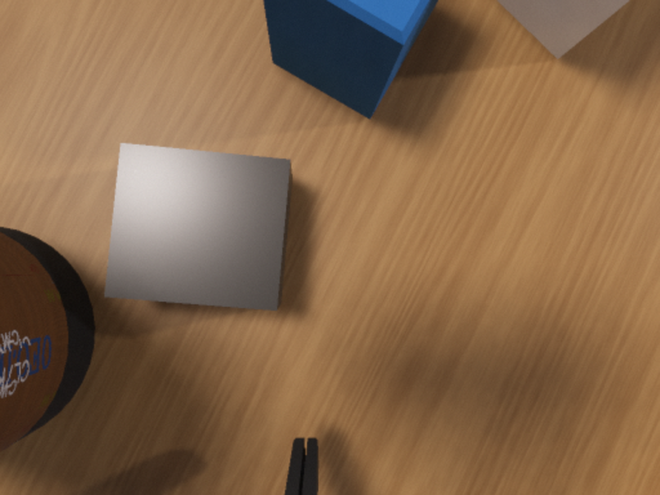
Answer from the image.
Q1. Distance from the end of the fingers to the block located at (199, 227), please. Give it in centimeters.
A1. 5.8

Q2. Work out how far the gripper fingertips are from the point at (572, 414). Give it in centimeters.
A2. 7.7

Q3. How big is the gap between the gripper tips and the point at (458, 445) in centimeters?
A3. 4.6

Q4. The distance from the gripper fingertips to the point at (63, 315) is what in centimeters?
A4. 6.5

